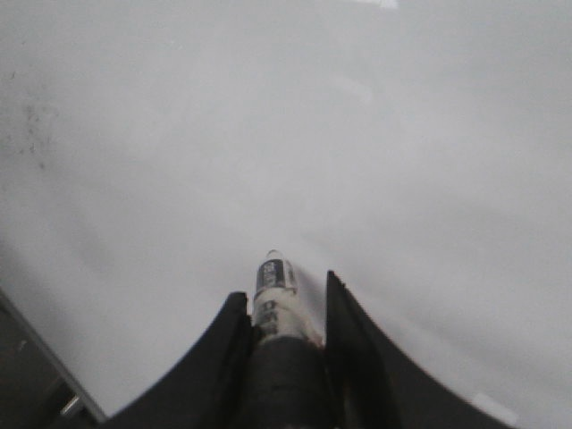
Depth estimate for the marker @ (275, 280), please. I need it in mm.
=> 154 mm
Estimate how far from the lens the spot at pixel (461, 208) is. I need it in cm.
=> 16.1 cm
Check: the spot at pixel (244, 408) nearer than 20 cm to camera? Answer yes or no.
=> yes
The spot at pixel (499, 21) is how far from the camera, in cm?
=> 14.0 cm
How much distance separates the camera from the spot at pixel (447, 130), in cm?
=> 15.8 cm
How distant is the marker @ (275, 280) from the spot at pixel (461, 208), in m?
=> 0.072 m
